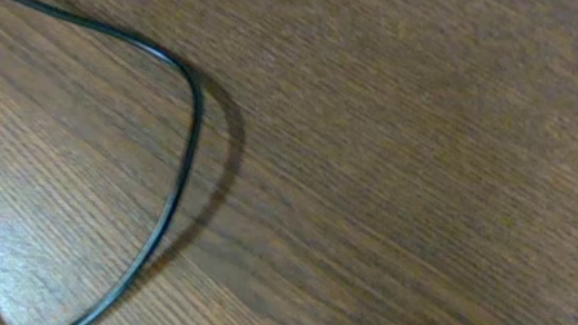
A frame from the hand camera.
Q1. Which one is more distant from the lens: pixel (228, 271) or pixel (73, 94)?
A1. I'd go with pixel (73, 94).

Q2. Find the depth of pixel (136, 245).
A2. The depth is 15.2 cm.

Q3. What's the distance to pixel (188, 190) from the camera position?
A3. The camera is 15.5 cm from pixel (188, 190).

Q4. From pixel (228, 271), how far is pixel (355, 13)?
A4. approx 9.1 cm

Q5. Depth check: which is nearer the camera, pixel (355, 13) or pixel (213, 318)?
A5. Pixel (213, 318) sits closer.

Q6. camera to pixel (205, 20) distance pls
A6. Pixel (205, 20) sits about 17.3 cm away.

